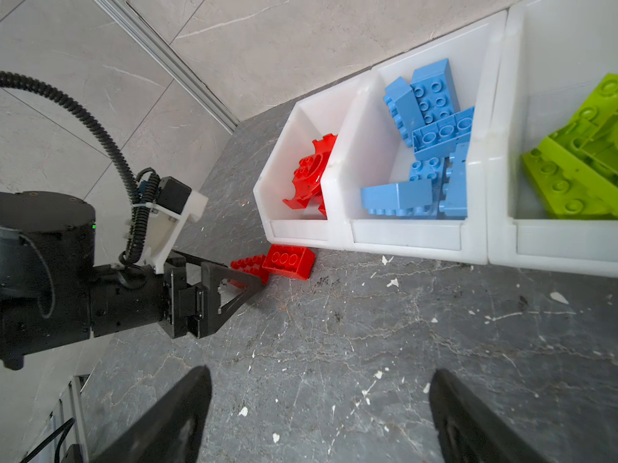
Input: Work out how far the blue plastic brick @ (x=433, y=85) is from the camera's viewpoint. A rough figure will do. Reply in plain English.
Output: From where the picture was taken, the blue plastic brick @ (x=433, y=85) is about 242 mm away.
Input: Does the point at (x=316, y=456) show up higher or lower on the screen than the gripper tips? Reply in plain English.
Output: In the photo, the point at (x=316, y=456) appears lower than the gripper tips.
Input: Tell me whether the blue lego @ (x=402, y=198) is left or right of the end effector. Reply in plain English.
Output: To center on the blue lego @ (x=402, y=198), the arm must translate right.
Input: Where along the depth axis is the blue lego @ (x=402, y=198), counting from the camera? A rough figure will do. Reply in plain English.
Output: The blue lego @ (x=402, y=198) appears at a camera distance of 201 mm.
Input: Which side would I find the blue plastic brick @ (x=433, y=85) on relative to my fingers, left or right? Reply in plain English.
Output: Aligning the TCP with the blue plastic brick @ (x=433, y=85) requires a shift to the right.
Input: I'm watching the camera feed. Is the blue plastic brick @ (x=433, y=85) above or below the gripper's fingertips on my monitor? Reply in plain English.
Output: The blue plastic brick @ (x=433, y=85) appears above the gripper's fingertips in the picture.
